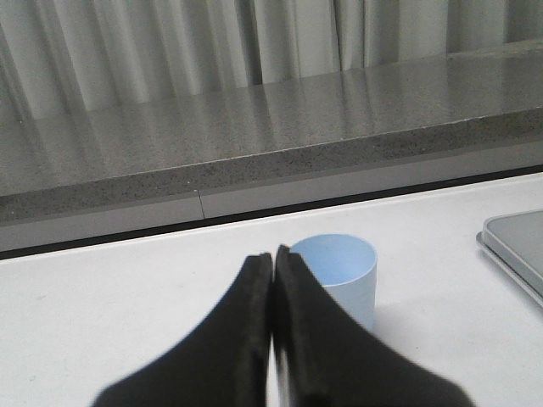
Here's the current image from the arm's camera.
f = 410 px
Measure how far point x=270, y=43 and point x=472, y=49 are from each other.
(A) 10.3 in
(B) 22.3 in
(C) 4.7 in
B
How far are point x=362, y=68 and point x=68, y=292 from each other?
(A) 19.5 in
(B) 35.5 in
(C) 64.8 in
(D) 118.2 in
B
Compute the depth of point x=472, y=49 in camera coordinates.
(A) 21.7 in
(B) 10.2 in
(C) 46.1 in
C
What is the direct line distance between point x=484, y=372 and point x=88, y=326?
(A) 14.4 in
(B) 8.0 in
A
What's the distance from my viewpoint to point x=362, y=68?
(A) 65.2 in
(B) 44.0 in
B
Need depth of point x=68, y=292 from the camera.
(A) 19.4 in
(B) 11.2 in
(C) 33.5 in
A
Please tell me the depth of point x=270, y=43 as seen from the camera.
(A) 69.9 in
(B) 43.4 in
B
